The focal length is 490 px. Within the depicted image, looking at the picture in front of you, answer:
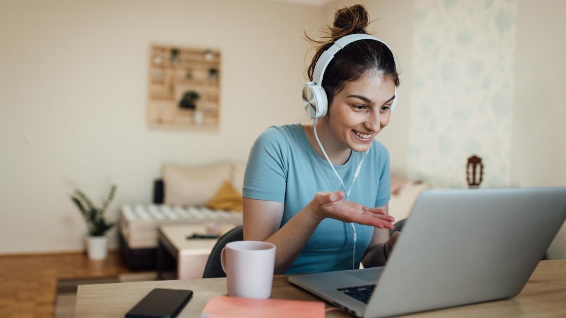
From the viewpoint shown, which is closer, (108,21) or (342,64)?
(342,64)

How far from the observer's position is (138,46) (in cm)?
466

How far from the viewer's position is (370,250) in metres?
1.25

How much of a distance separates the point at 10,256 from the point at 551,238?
177 inches

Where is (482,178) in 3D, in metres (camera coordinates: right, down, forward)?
(1.17, 0.11, 2.90)

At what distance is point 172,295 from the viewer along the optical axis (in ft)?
2.54

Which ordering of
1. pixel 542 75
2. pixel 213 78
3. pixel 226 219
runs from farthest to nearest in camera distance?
pixel 213 78
pixel 226 219
pixel 542 75

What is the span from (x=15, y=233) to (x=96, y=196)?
74 cm

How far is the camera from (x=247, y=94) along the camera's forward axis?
16.7 ft

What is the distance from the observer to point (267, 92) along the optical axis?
5.16 m

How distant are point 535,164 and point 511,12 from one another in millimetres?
866

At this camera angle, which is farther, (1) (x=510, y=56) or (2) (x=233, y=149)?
(2) (x=233, y=149)

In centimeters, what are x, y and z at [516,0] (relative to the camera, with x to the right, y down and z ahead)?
(128, -87, 271)

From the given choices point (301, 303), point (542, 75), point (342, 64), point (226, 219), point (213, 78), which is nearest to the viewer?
point (301, 303)

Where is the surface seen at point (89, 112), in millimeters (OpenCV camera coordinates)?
(-1779, -428, 4539)

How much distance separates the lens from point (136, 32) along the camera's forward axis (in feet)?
15.3

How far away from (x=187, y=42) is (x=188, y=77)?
34 centimetres

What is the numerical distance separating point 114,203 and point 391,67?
3987 mm

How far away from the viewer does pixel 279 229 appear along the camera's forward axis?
1.18 m

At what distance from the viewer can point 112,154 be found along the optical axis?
462 centimetres

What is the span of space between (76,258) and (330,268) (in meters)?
3.62

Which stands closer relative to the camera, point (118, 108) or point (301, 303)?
point (301, 303)

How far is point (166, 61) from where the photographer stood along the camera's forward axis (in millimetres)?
4742
